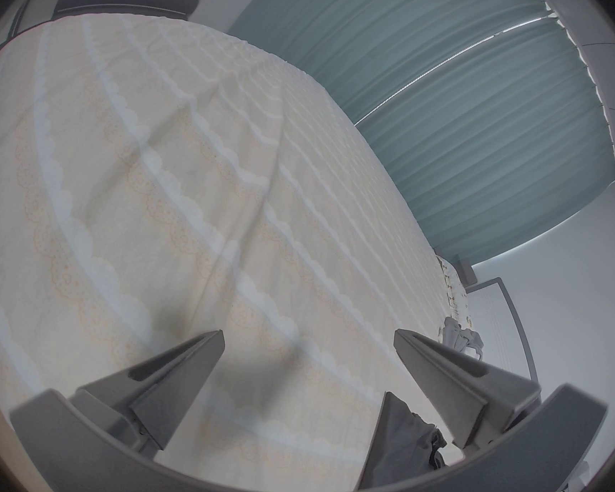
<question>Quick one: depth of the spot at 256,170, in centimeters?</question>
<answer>about 19.1 cm</answer>
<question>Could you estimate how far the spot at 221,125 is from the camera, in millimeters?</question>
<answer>about 183 mm</answer>
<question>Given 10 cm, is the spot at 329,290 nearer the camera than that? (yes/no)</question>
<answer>no</answer>
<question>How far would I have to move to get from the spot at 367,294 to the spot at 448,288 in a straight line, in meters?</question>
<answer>about 1.181 m</answer>
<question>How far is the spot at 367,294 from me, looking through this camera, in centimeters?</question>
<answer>about 26.8 cm</answer>
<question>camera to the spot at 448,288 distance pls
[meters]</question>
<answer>about 1.048 m</answer>
